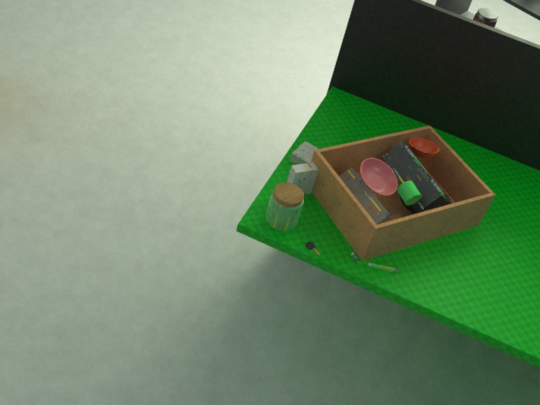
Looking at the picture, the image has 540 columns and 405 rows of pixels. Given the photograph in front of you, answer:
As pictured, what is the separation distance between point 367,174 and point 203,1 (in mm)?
2455

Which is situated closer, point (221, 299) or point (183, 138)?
point (221, 299)

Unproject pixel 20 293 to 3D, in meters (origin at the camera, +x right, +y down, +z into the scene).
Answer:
(-0.848, 0.308, 2.553)

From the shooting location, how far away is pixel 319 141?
2227mm

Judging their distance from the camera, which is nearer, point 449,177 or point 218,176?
point 449,177

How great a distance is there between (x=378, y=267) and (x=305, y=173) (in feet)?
1.032

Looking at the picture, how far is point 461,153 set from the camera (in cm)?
231.5

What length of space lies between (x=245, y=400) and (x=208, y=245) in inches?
26.24

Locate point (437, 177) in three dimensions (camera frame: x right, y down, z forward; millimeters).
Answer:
(487, -72, 2186)

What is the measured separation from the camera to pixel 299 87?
12.235 ft

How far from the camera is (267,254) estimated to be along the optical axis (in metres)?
2.893

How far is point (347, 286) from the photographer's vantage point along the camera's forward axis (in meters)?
2.854

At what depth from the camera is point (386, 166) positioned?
2.032 meters

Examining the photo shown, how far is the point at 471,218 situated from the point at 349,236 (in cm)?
35.7

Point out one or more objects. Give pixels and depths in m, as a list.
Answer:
- cylinder [408,192]: 1.982 m

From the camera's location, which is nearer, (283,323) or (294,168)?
(294,168)

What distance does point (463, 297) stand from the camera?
6.194 feet

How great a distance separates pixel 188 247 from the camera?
2.842 meters
